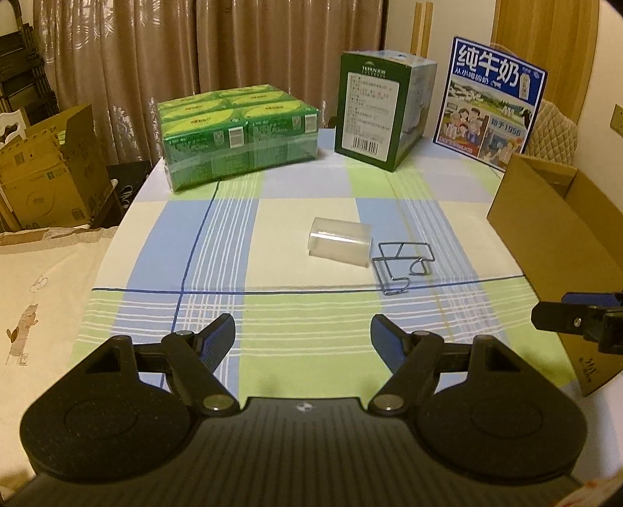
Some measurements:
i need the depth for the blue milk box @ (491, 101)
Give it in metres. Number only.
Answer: 0.486
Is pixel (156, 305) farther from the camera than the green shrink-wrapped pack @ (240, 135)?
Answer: no
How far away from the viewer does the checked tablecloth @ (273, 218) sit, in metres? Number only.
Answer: 0.396
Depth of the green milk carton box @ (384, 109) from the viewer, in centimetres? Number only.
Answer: 44.0
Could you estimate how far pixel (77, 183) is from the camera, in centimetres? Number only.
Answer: 76.0
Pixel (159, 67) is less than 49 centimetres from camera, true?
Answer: no
